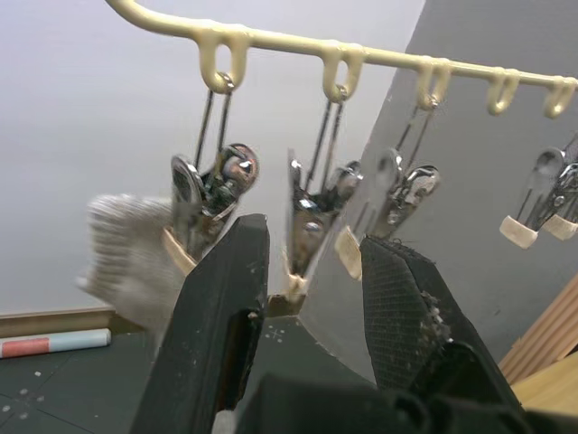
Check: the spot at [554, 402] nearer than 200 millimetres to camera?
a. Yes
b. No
b
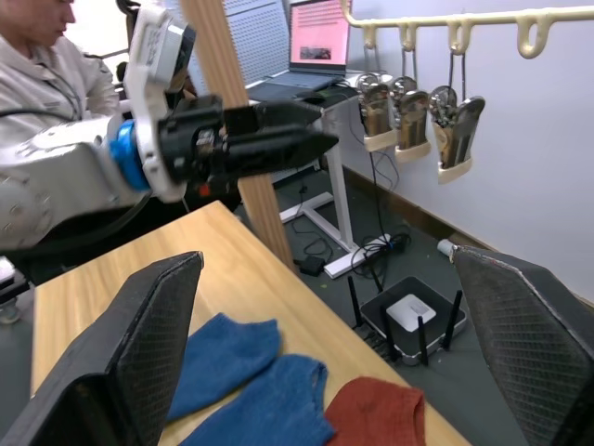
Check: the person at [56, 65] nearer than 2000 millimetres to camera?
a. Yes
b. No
a
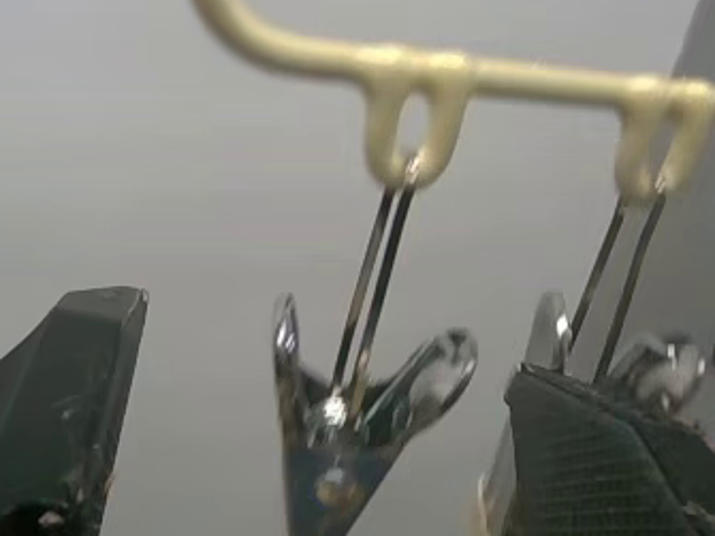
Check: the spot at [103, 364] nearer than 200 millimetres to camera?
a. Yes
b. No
a
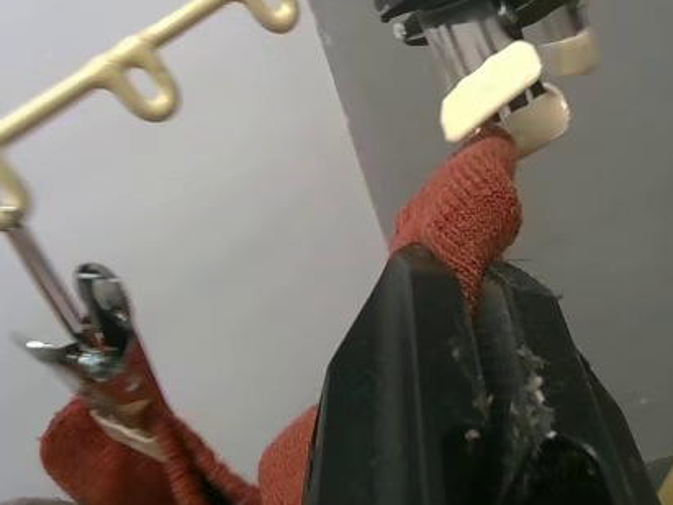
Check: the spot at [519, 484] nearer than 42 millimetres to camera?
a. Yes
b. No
b
